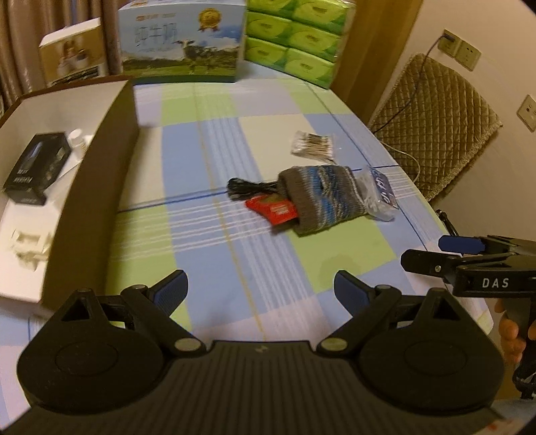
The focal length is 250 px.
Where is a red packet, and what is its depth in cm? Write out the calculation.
Position in the image: (273, 211)
Endpoints: (264, 218), (280, 196)
Apparent size = sqrt((280 - 264)**2 + (218 - 196)**2) = 27 px
Physical size ~ 3.4 cm
Depth = focal length * physical size / apparent size = 250 * 3.4 / 27 = 31.5 cm
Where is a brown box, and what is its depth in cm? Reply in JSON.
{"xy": [97, 186], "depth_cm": 22.4}
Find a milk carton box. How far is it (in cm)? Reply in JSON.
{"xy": [181, 39], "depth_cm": 41.2}
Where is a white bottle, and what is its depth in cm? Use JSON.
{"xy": [76, 136], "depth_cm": 29.6}
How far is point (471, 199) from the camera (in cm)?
64.5
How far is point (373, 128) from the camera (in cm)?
91.1
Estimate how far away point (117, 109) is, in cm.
26.1
